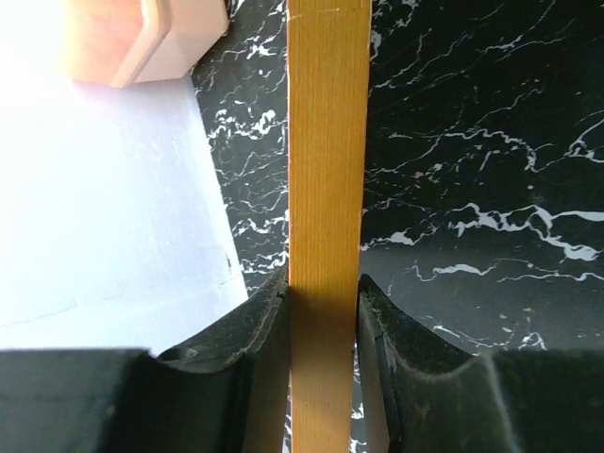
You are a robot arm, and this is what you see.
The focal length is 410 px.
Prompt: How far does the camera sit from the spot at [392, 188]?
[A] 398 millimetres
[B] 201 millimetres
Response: A

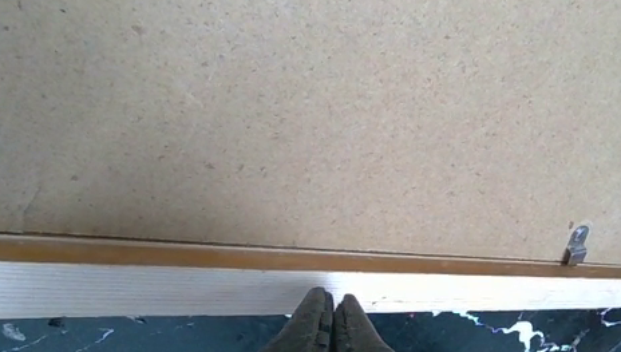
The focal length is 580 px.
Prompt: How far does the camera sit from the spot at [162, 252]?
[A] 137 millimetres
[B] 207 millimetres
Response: A

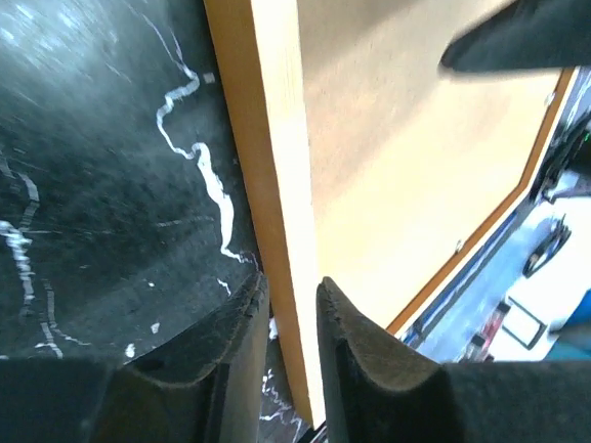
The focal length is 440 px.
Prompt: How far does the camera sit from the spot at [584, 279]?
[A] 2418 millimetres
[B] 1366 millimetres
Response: A

